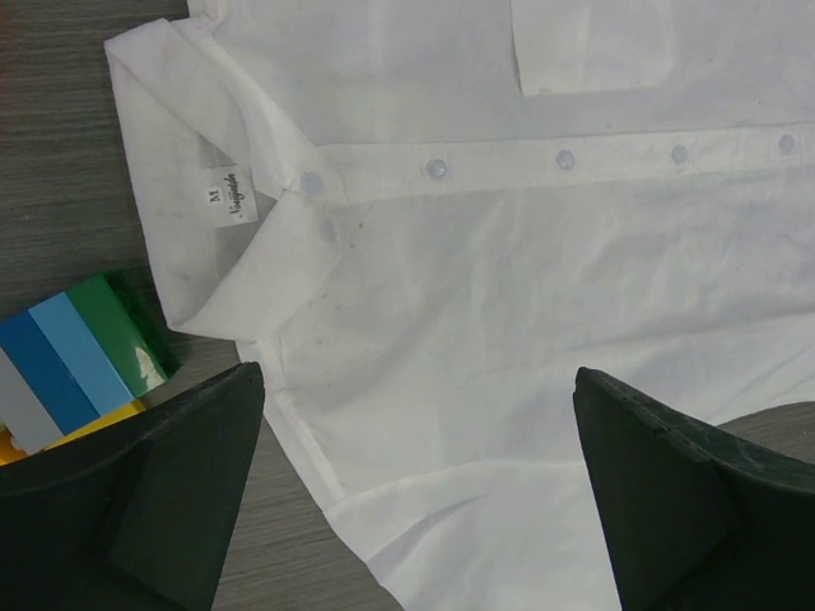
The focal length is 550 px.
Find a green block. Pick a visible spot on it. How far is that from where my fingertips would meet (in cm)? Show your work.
Where the fingertips would meet: pixel (415, 375), depth ≈ 14.9 cm
Green block: pixel (117, 318), depth ≈ 27.5 cm
Forward = object depth - fingertip depth = 27.5 - 14.9 = 12.6 cm
Right of the fingertips ≈ -15.2 cm
Down from the fingertips ≈ -1.2 cm
Straight-line distance = sqrt(forward^2 + right^2 + down^2) = sqrt(12.6^2 + (-15.2)^2 + (-1.2)^2) = 19.8 cm
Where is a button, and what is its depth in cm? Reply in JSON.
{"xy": [567, 159], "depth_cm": 34.9}
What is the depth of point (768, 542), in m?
0.065
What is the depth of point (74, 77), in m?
0.284
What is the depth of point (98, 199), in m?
0.294
